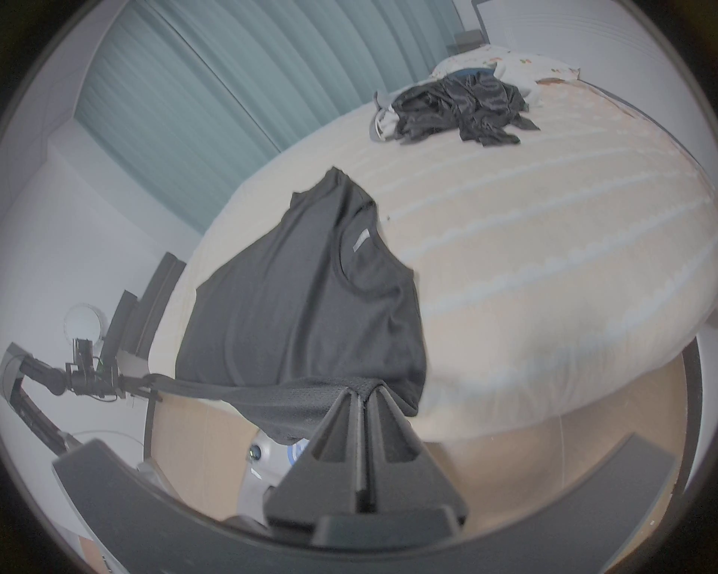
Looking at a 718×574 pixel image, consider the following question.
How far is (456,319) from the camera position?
0.539 feet

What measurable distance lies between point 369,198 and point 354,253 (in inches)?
4.50

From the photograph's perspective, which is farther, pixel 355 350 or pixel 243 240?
pixel 243 240

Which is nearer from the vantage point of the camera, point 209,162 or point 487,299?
point 487,299

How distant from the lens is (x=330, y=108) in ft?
3.685

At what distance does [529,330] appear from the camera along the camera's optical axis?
127mm

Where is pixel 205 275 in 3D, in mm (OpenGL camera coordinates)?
(-552, 39, -583)

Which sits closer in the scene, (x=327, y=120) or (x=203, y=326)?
(x=203, y=326)

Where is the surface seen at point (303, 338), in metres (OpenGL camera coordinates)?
(-0.069, -0.063, -0.231)

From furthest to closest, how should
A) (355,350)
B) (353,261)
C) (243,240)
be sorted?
(243,240) > (353,261) > (355,350)

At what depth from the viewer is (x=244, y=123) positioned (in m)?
1.119

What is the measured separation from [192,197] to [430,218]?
256.2 centimetres

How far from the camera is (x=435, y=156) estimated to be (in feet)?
1.000

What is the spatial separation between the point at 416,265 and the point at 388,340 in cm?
9.0

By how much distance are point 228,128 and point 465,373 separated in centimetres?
205.1

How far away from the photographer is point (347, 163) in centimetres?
45.3

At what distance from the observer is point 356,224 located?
293mm

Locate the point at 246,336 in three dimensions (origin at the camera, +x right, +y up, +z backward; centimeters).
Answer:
(-18.7, -8.2, -28.9)

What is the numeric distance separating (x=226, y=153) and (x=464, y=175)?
1.994 m

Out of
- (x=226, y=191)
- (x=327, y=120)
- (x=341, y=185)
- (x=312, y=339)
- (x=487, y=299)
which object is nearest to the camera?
(x=487, y=299)

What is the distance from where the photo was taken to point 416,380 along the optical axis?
0.507 ft

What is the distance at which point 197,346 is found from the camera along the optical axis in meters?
0.353

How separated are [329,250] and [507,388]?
0.276m
